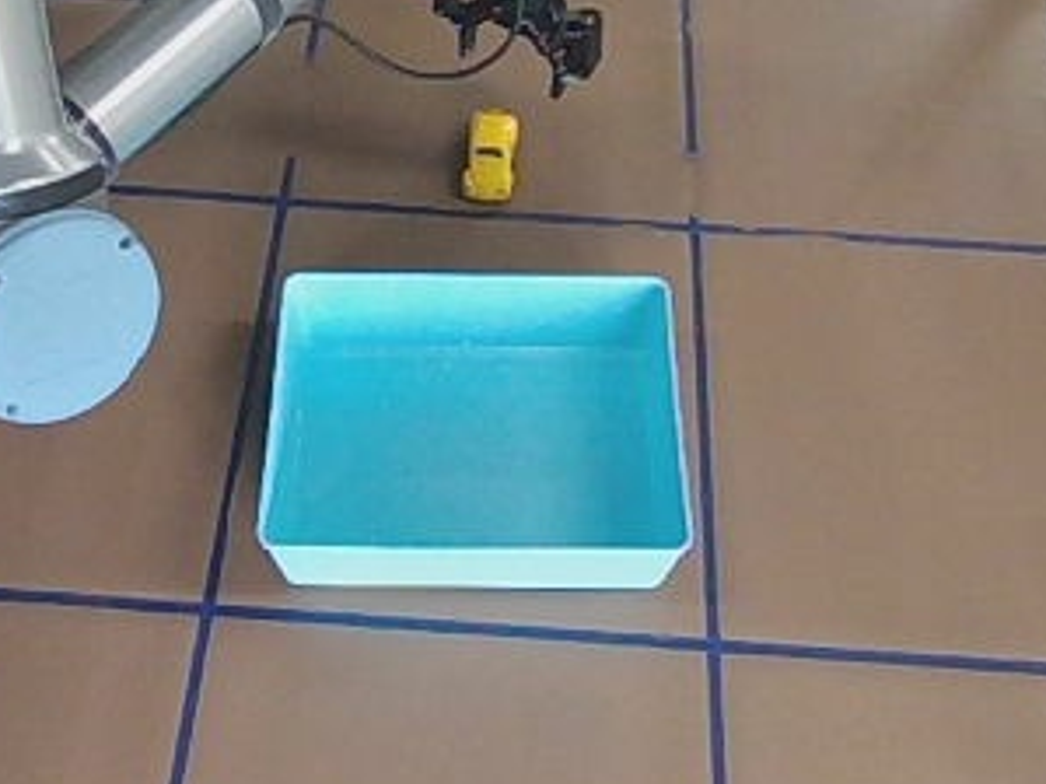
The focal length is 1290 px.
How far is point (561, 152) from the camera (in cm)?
129.5
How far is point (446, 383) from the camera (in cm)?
113.0
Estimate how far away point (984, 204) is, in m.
1.260
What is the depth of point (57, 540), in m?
1.056
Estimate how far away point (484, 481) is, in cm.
108.0
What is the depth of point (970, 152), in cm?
129.3
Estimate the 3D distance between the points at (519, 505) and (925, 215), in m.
0.506
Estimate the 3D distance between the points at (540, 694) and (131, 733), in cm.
31.0
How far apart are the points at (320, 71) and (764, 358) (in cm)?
54.4
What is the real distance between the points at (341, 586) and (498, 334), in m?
0.263
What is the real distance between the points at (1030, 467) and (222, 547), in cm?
68.1
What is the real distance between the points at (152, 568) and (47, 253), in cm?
47.5
